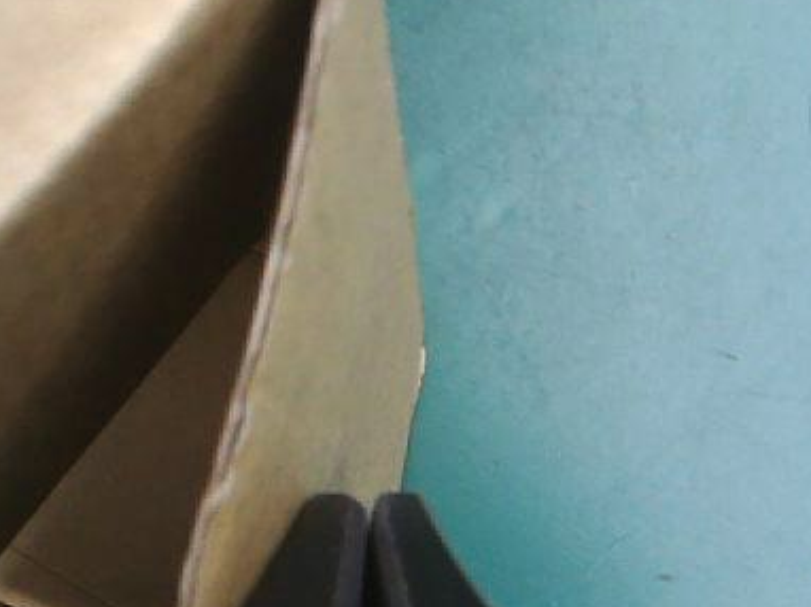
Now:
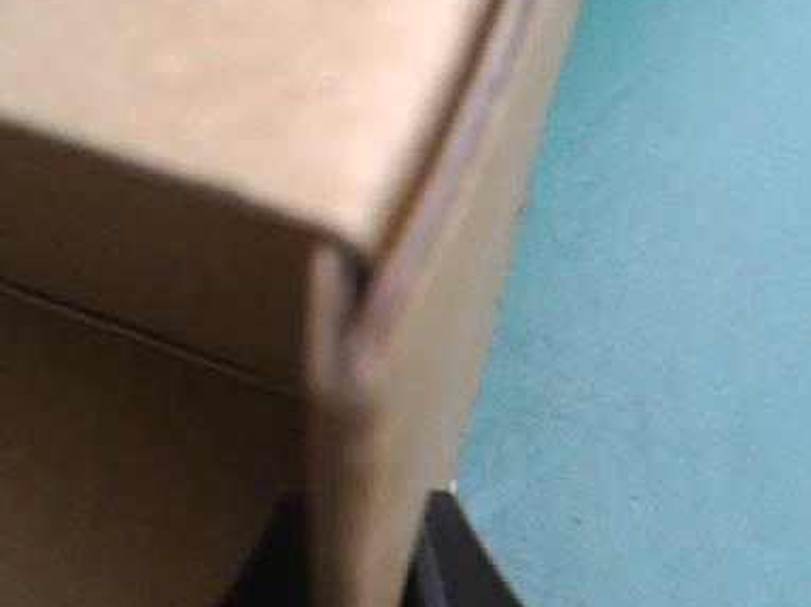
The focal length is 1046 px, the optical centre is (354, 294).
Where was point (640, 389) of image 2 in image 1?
[636, 72]
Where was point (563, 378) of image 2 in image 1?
[561, 74]
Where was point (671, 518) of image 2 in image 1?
[667, 192]
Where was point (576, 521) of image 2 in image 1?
[578, 207]
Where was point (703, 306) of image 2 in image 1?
out of view
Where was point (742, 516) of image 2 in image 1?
[735, 180]
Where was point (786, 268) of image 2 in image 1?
out of view
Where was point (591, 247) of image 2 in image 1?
out of view
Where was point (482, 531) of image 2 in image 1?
[493, 229]
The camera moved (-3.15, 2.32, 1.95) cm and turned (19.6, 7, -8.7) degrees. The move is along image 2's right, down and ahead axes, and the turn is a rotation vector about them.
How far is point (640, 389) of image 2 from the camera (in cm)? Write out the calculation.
In image 1: (636, 72)
Lens distortion: small
Corrected for the turn = (636, 72) rotated by (-19.6, -7, 8.7) degrees = (503, 468)
Disparity in x = 503 - 640 = -137 px
Pixels from centre = 503 - 354 = 149 px
Depth = (focal length × move right - pixels from centre × move ahead) / disparity = (1046 × (-3.15) - 149 × 1.95) / (-137) = (-3294.9 - 290.55) / (-137) = -3585.45 / (-137) = 26.2 cm
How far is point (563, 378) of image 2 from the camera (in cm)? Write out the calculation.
In image 1: (561, 74)
Lens distortion: small
Corrected for the turn = (561, 74) rotated by (-19.6, -7, 8.7) degrees = (432, 459)
Disparity in x = 432 - 563 = -131 px
Pixels from centre = 432 - 354 = 78 px
Depth = (focal length × move right - pixels from centre × move ahead) / disparity = (1046 × (-3.15) - 78 × 1.95) / (-131) = (-3294.9 - 152.1) / (-131) = -3447 / (-131) = 26.3 cm
